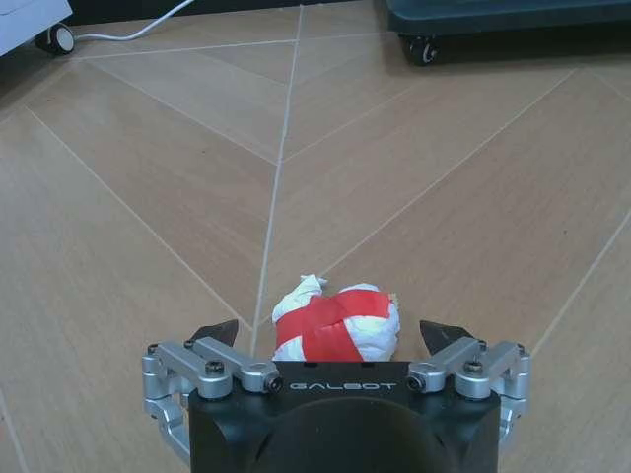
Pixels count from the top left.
Where in the image do you see the wad, and how far from the camera (in m)? Not visible? Then just say "none".
Answer: column 335, row 326, 0.203 m
Depth to the floor at column 149, row 197, please. Report lengths in m. Not visible? Then just say "none".
Answer: 0.381 m
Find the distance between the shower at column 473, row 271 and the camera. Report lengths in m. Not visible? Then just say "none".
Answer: none
